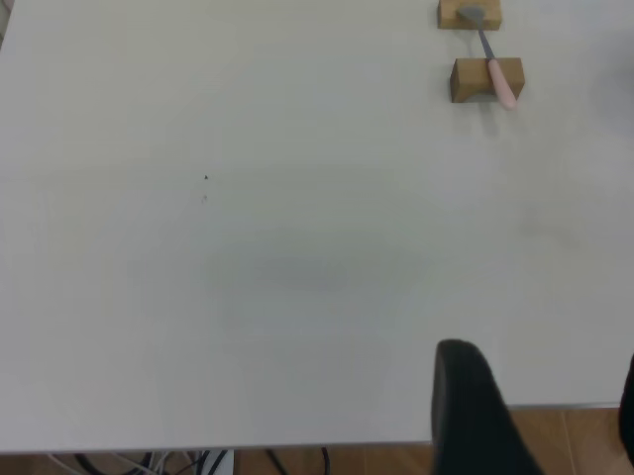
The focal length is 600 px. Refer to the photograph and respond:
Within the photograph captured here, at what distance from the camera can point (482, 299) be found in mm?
492

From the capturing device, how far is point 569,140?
55.8cm

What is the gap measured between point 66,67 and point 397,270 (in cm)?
37.6

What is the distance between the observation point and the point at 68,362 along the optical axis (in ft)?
1.544

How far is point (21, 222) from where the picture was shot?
52.2 centimetres

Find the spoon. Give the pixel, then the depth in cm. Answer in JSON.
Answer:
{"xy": [497, 74], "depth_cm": 54.2}

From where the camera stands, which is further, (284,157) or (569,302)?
(284,157)

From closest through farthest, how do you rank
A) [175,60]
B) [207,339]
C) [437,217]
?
[207,339], [437,217], [175,60]

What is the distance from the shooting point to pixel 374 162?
0.547 metres

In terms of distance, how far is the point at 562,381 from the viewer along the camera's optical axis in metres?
0.464

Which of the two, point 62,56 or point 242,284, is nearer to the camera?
point 242,284

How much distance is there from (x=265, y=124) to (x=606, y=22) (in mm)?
361

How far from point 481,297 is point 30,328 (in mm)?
360

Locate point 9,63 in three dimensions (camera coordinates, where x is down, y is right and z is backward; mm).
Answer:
(-176, -305, -596)

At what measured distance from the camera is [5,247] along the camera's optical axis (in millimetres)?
512

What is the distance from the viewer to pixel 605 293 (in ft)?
1.621

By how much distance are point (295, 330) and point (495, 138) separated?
257 mm

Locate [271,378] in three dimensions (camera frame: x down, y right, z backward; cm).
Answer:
(10.3, -3.9, -46.5)
